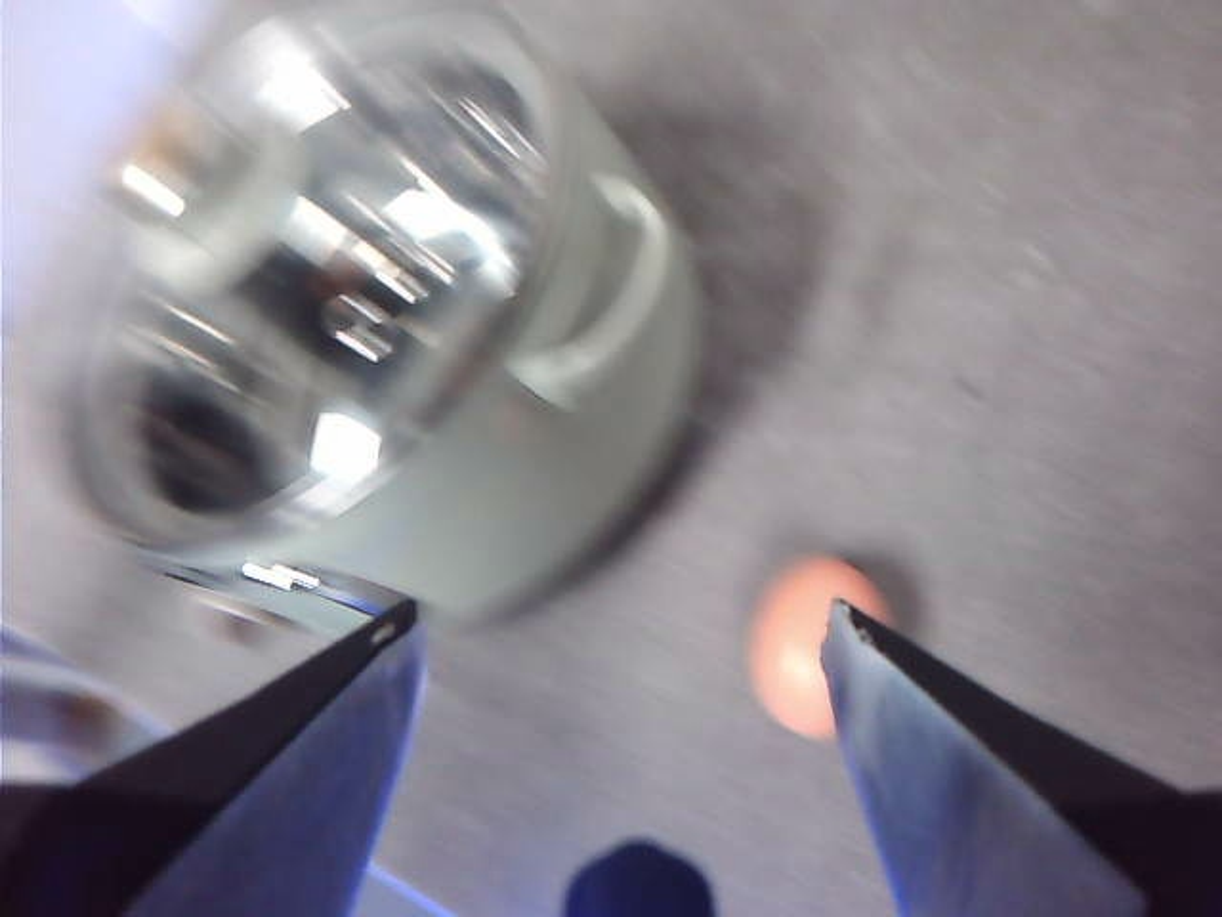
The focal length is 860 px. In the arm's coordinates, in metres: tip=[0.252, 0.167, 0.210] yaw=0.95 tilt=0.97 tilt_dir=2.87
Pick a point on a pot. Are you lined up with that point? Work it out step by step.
Pot: pixel (382, 325)
Going straight down, the gripper lands at: (882, 798)
Offset right in the picture ≈ -0.194 m
Offset up in the picture ≈ 0.214 m
Picture right, in the arm's axes = (cos(yaw), sin(yaw)) = (cos(0.95), sin(0.95)) = (0.582, 0.813)
Picture up, in the arm's axes = (-sin(yaw), cos(yaw)) = (-0.813, 0.582)
Move = offset right · picture right + offset up · picture up = -0.194 · (0.582, 0.813) + 0.214 · (-0.813, 0.582) = (-0.287, -0.033) m
Target = tip + move = (0.252, 0.167) + (-0.287, -0.033) = (-0.035, 0.134) m
Distance to move = √((-0.287)² + (-0.033)²) = 0.289 m
Lined up (within 0.02 m)? 0.289 ≥ 0.02, so no
